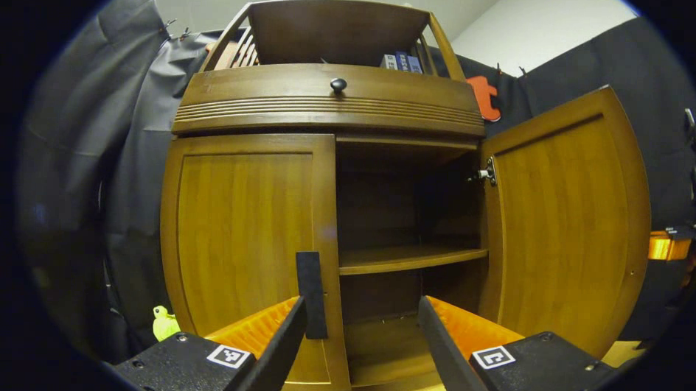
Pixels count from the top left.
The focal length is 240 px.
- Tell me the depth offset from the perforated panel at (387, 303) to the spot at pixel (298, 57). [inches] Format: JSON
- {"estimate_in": null}
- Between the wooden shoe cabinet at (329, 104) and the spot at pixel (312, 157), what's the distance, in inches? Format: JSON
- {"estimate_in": 3.9}
